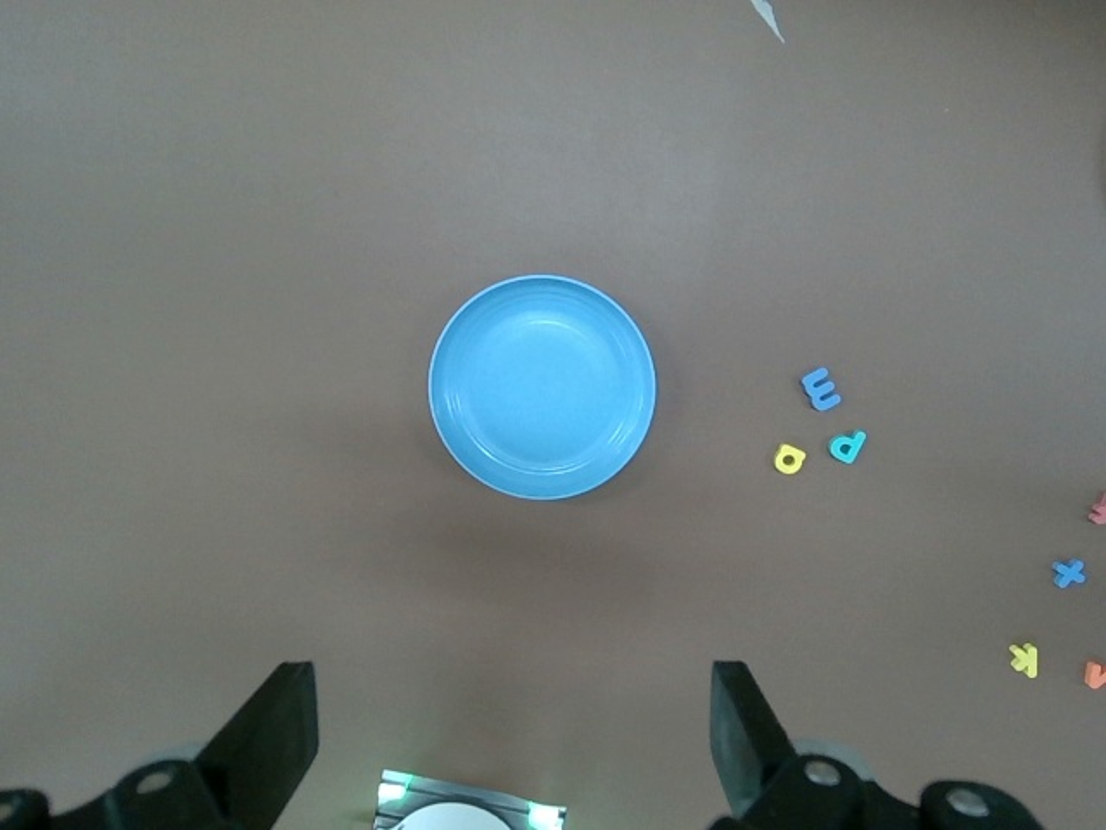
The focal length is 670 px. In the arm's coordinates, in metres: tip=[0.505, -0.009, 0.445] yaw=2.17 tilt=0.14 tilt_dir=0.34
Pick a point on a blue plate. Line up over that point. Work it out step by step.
Blue plate: pixel (543, 388)
Where the gripper would land: (564, 380)
Gap right in the picture ~ -0.019 m
Gap up in the picture ~ -0.006 m
Picture right, in the arm's axes = (cos(yaw), sin(yaw)) = (cos(2.17), sin(2.17)) = (-0.564, 0.826)
Picture up, in the arm's axes = (-sin(yaw), cos(yaw)) = (-0.826, -0.564)
Move = gap right * picture right + gap up * picture up = -0.019 * (-0.564, 0.826) + (-0.006) * (-0.826, -0.564) = (0.016, -0.012) m
New position = tip + move = (0.505, -0.009) + (0.016, -0.012) = (0.521, -0.021) m
Length of the move = sqrt(0.016**2 + (-0.012)**2) = 0.02000 m
Lined up before the move (within 0.02 m)? 0.02000 >= 0.02, so no
